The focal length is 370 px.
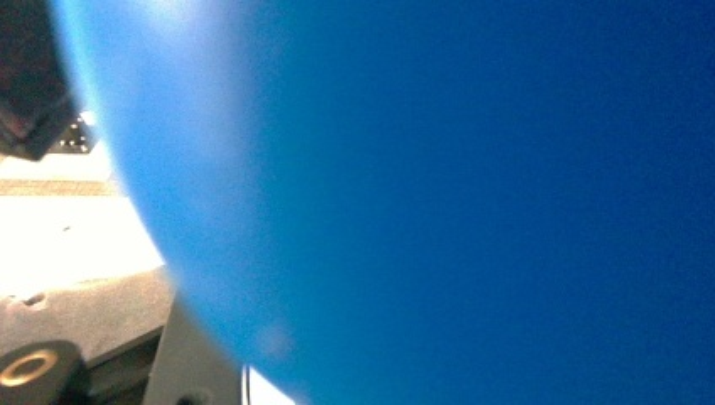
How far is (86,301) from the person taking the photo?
0.391 meters

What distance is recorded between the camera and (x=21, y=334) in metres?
0.383

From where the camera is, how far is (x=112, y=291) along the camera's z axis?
0.393 metres
